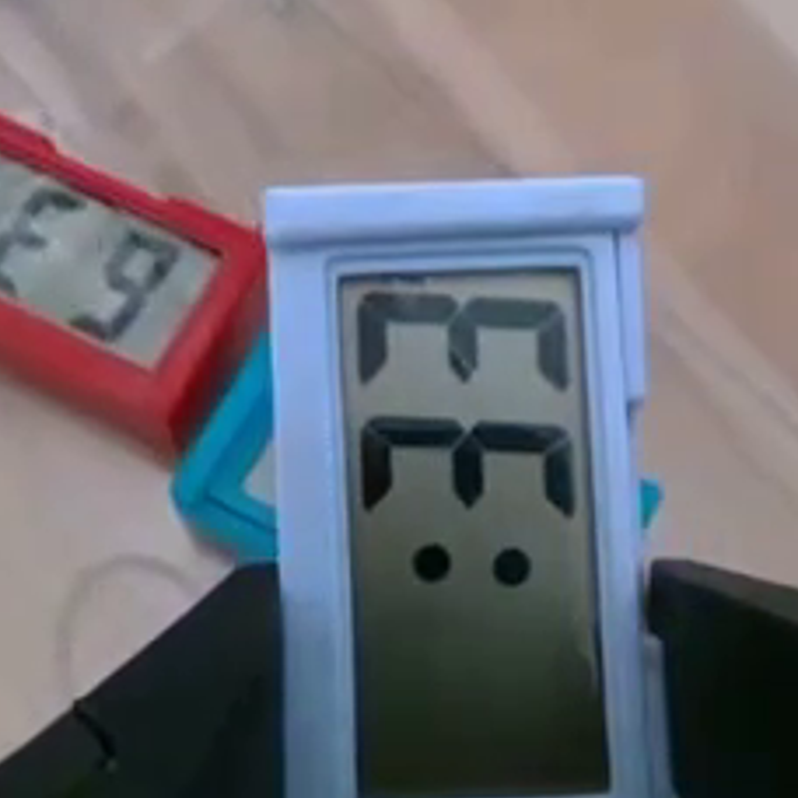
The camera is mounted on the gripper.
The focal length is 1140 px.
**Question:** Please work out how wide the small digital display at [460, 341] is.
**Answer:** It's about 21 mm across.

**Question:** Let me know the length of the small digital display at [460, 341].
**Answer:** Looks like 46 mm.

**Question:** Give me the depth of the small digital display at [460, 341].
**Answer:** 103 mm, roughly.

